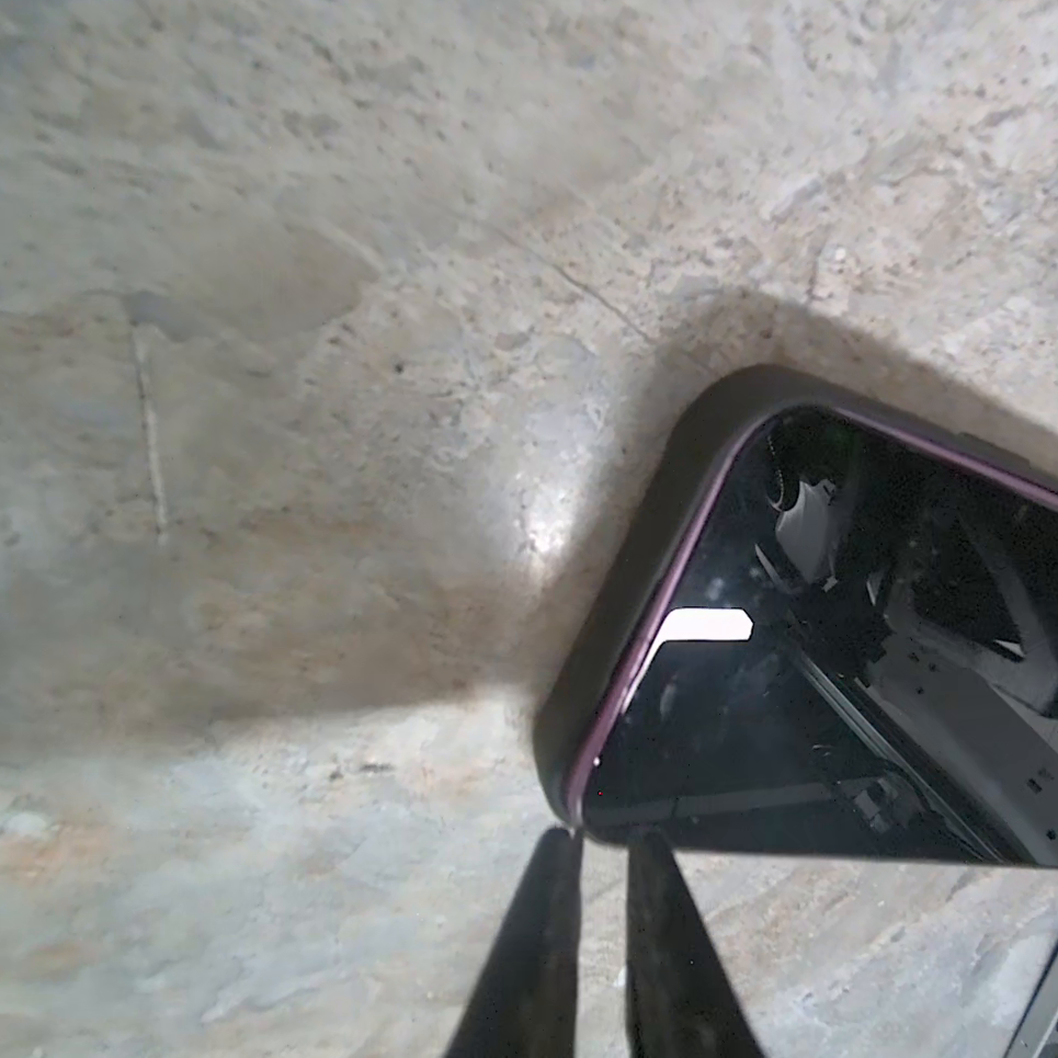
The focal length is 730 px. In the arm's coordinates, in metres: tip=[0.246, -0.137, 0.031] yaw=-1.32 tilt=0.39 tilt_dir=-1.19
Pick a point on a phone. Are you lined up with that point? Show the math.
Phone: pixel (901, 643)
Where the gripper would land: (560, 780)
Gap right in the image ≈ 0.058 m
Gap up in the image ≈ 0.007 m
Image right, in the arm's axes = (cos(yaw), sin(yaw)) = (cos(-1.32), sin(-1.32)) = (0.248, -0.969)
Image up, in the arm's axes = (-sin(yaw), cos(yaw)) = (0.969, 0.248)
Move = gap right * image right + gap up * image up = 0.058 * (0.248, -0.969) + 0.007 * (0.969, 0.248) = (0.021, -0.054) m
New position = tip + move = (0.246, -0.137) + (0.021, -0.054) = (0.267, -0.191) m
Distance to move = sqrt(0.021^2 + (-0.054)^2) = 0.058 m
Lined up (within 0.02 m)? 0.058 >= 0.02, so no
